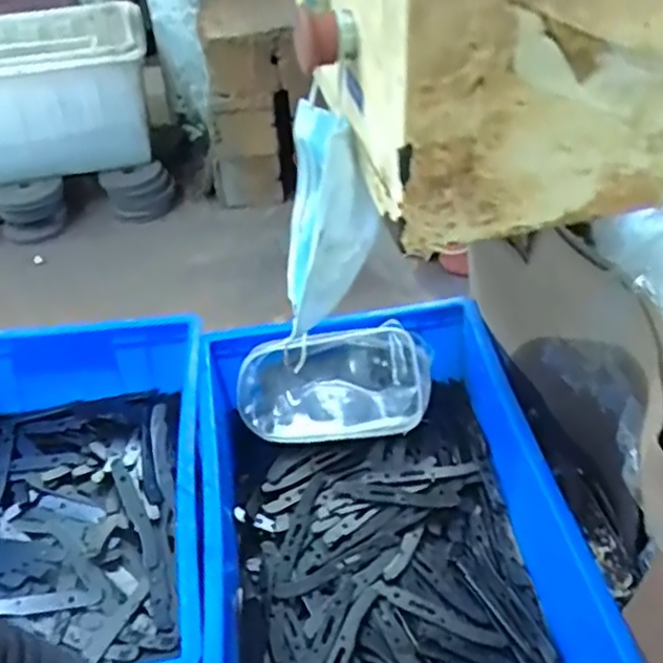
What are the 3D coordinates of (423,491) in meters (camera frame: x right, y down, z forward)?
(0.091, 0.159, 0.693)

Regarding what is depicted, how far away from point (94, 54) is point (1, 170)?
0.494 meters

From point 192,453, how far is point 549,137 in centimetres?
39.6

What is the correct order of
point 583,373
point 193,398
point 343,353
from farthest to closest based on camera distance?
point 343,353 > point 193,398 > point 583,373

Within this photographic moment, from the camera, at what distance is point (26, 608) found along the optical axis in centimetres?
61.7

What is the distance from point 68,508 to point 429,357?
15.72 inches

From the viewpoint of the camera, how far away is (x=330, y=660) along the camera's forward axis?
1.887 ft

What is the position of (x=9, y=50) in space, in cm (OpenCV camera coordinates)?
(-70.9, -61.9, 153.8)

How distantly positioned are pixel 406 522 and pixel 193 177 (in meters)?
1.841

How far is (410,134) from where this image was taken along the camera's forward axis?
1.128ft

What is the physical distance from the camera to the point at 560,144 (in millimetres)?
369

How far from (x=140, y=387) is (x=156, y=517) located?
0.657 ft

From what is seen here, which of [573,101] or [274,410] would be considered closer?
[573,101]

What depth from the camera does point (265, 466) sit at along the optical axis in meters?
0.726

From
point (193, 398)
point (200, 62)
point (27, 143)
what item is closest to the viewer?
point (193, 398)

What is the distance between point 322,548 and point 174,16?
2.225 m

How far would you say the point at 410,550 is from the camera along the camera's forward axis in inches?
25.75

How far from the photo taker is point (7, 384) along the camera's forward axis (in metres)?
0.786

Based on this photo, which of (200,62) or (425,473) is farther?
(200,62)

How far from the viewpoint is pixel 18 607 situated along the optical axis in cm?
61.6

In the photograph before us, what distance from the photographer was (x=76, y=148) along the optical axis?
6.501 ft

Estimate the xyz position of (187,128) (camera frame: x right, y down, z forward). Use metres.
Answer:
(-0.473, -0.666, 2.286)
